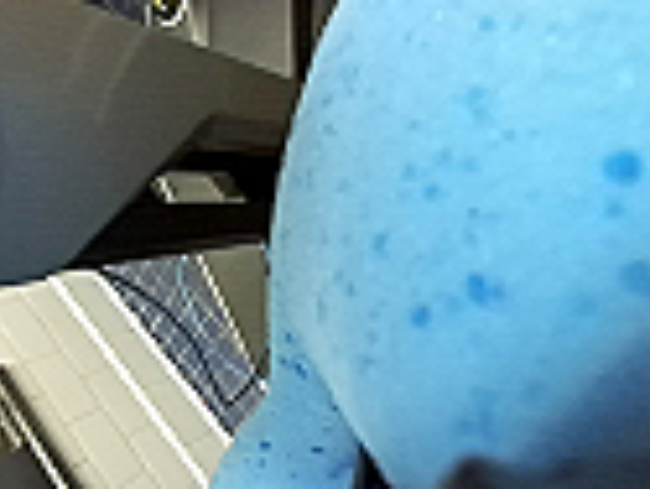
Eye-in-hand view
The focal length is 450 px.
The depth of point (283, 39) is 48.5 centimeters.
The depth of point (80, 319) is 105.9 centimeters.
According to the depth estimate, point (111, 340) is 107.5 centimeters from the camera.
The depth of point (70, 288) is 107.2 centimeters.
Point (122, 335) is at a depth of 109.5 centimeters.
